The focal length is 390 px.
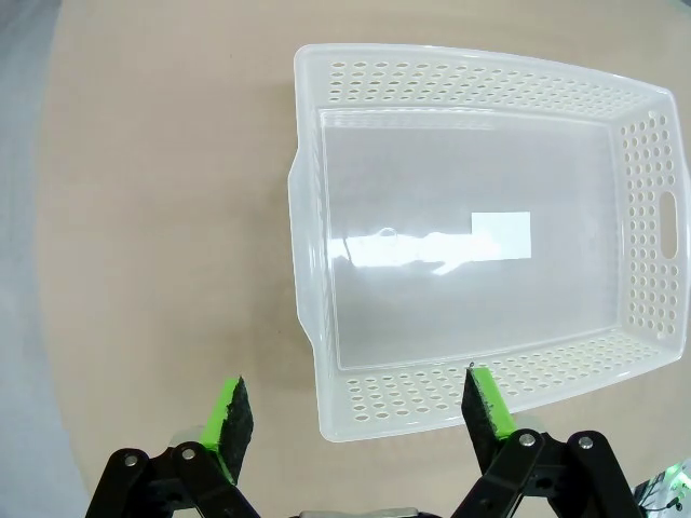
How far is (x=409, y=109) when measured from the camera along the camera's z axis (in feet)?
0.855

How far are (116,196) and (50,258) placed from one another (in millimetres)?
79

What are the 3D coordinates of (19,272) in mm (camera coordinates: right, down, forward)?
(-271, 6, 246)

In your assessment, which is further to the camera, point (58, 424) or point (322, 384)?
point (58, 424)

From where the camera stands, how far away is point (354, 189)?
0.264 meters

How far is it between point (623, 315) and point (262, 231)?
1.042ft

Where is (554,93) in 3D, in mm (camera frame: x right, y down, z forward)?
(147, -121, 230)

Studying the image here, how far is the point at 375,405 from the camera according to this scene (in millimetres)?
229

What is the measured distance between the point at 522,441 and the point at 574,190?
257 millimetres

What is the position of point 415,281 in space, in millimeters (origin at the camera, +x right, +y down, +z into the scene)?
(49, 11, 273)

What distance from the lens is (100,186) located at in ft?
0.814

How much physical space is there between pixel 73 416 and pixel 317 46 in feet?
1.092

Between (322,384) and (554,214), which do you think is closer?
(322,384)

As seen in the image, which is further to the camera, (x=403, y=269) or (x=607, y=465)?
(x=403, y=269)

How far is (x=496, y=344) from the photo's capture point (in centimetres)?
28.3

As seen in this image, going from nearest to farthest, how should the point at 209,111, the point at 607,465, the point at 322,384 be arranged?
1. the point at 607,465
2. the point at 322,384
3. the point at 209,111

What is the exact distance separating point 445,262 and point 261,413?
0.174 meters

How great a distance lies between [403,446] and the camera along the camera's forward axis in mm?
283

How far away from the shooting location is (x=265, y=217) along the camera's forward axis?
10.26 inches

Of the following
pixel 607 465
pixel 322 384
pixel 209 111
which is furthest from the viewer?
pixel 209 111

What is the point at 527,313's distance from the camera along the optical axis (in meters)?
0.283

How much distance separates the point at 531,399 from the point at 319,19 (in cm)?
30.0

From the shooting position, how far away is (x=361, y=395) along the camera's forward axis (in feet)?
0.791
